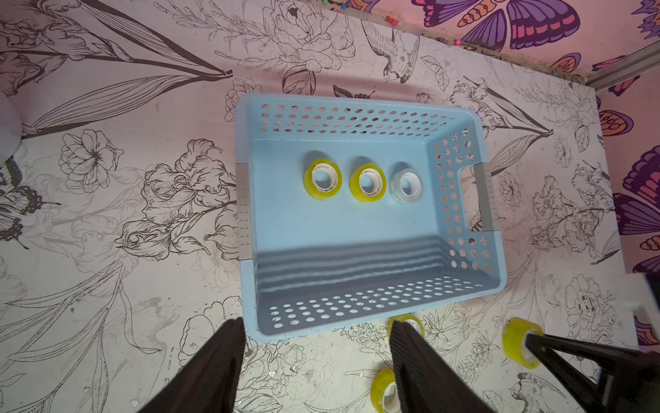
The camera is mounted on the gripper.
<question>Where does the yellow roll seen at (367, 169) sit, left or right, with respect to the gripper?</question>
<answer>right</answer>
<question>Left or right of the gripper: the light blue plastic basket seen at (342, 261)?</question>
<answer>right</answer>
<question>40 cm forward along the gripper axis — would that still leave it short of the light blue plastic basket seen at (342, 261)?</question>
<answer>nope</answer>
<question>how far do I still have to push forward to be even with the yellow roll seen at (367, 169)
(Unit: cm) A rough figure will do.</question>
<answer>roughly 24 cm</answer>
